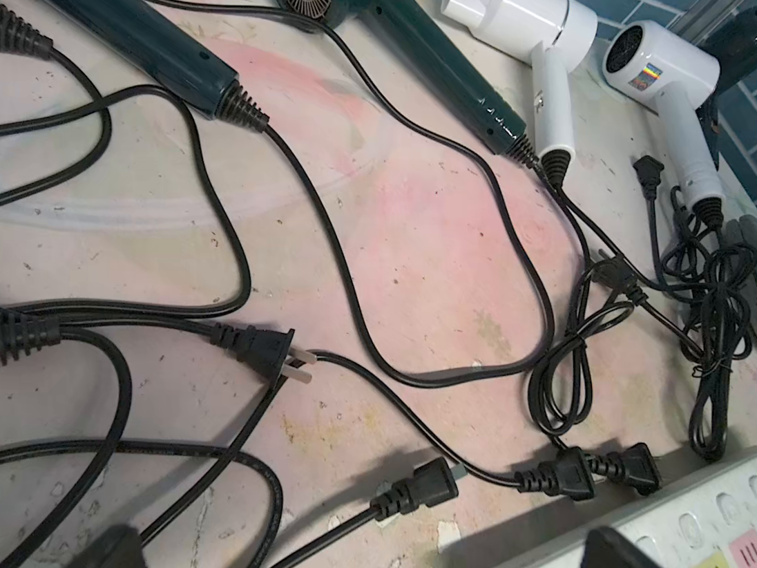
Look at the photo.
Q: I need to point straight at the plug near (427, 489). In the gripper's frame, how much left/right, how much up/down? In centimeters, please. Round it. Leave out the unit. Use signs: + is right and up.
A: [+3, -10]
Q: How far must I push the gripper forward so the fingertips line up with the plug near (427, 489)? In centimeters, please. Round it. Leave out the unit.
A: 9
